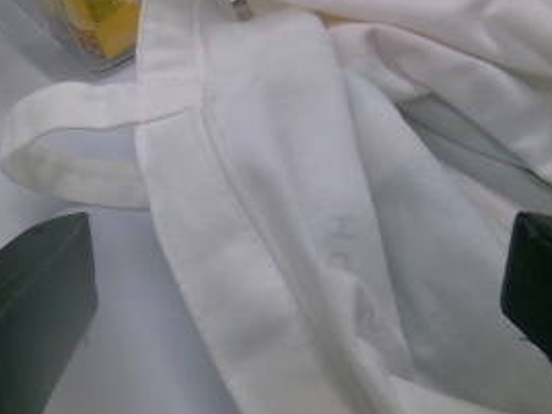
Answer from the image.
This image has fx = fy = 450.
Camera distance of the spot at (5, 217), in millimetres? About 222 mm from the camera.
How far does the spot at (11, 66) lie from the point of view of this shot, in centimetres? It's about 30.4 cm away.
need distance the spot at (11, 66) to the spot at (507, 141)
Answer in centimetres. They're about 31.3 cm apart.
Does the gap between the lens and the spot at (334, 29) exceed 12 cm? Yes
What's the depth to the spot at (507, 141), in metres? That's 0.191 m.
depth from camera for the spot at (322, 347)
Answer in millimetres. 115 mm from the camera.
